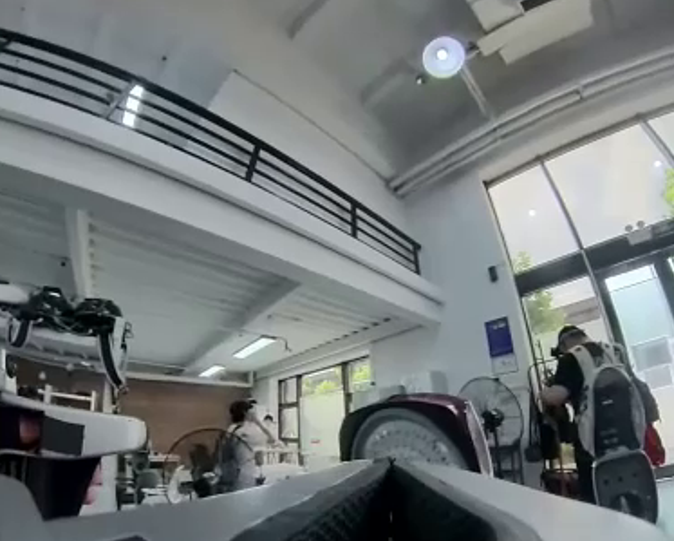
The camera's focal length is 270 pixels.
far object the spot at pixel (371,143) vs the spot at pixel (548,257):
the spot at pixel (371,143)
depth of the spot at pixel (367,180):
4.12 m
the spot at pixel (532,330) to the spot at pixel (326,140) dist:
3.67 m
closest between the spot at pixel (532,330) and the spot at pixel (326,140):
the spot at pixel (532,330)
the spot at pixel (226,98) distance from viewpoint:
2.90 m
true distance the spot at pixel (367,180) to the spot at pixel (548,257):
2.74 m
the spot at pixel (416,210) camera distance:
4.45 m
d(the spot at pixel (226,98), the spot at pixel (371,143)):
2.25 m
